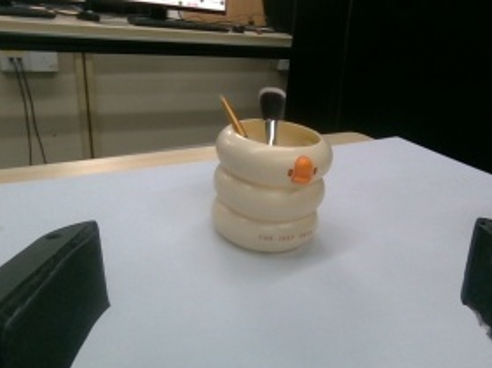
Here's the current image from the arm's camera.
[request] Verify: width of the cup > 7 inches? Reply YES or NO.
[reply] NO
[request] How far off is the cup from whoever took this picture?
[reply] Relative to the camera, the cup sits at a depth of 11.7 inches.
